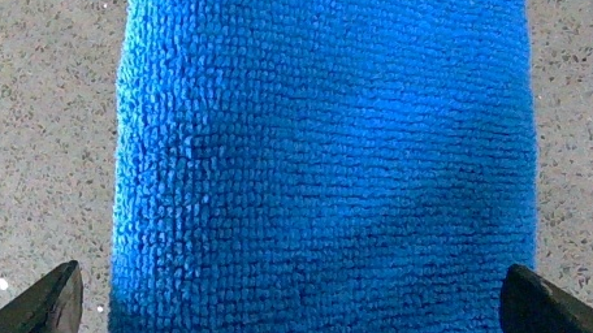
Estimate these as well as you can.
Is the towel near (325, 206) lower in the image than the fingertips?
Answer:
No.
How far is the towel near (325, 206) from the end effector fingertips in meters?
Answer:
Measured at the fingertips, my distance to the towel is 0.018 m.
